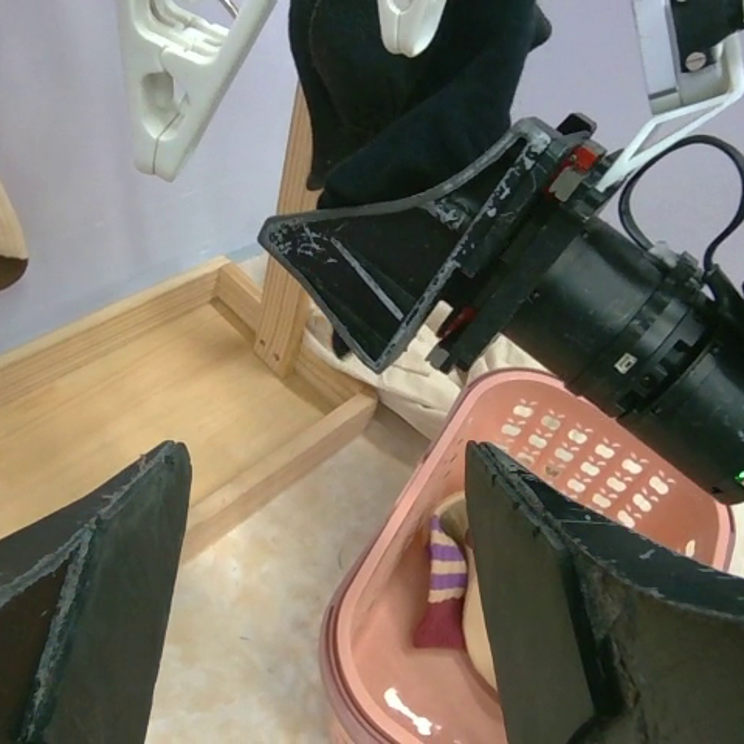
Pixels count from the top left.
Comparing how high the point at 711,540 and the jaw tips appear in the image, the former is lower.
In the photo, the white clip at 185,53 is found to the left of the gripper.
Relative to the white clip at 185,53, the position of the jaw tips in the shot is lower.
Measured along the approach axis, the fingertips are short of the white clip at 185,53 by 0.158 meters.
